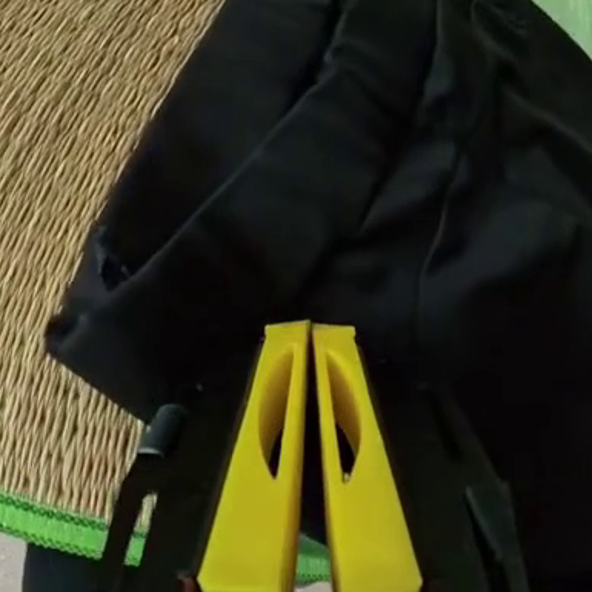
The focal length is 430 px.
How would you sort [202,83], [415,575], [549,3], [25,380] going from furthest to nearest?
[549,3]
[202,83]
[25,380]
[415,575]

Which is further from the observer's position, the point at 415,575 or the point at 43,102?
the point at 43,102

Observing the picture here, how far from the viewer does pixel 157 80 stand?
17.0cm

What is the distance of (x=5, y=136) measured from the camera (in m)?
0.14

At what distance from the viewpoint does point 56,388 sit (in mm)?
131

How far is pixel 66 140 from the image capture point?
0.15 metres

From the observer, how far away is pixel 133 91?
16.4cm

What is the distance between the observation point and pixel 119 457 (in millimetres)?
134

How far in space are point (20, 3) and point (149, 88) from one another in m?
0.08

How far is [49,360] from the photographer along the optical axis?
0.435 ft

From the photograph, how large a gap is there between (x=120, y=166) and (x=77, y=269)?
4.4 cm

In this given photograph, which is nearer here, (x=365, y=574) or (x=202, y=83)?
(x=365, y=574)

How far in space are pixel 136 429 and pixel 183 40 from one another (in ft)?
0.55

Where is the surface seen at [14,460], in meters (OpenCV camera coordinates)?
(-0.094, 0.052, 0.119)

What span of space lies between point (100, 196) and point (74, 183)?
0.01 meters

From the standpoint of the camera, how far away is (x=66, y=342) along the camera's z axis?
13.5 centimetres

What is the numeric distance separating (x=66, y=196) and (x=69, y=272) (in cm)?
2.9

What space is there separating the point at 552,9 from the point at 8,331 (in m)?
0.53

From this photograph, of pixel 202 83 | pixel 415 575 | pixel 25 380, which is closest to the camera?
pixel 415 575

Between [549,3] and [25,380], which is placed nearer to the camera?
[25,380]

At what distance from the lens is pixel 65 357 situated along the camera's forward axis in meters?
0.13

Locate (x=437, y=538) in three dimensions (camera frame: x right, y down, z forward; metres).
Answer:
(0.024, 0.041, 0.063)

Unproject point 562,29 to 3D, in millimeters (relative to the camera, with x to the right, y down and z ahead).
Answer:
(244, -257, 321)
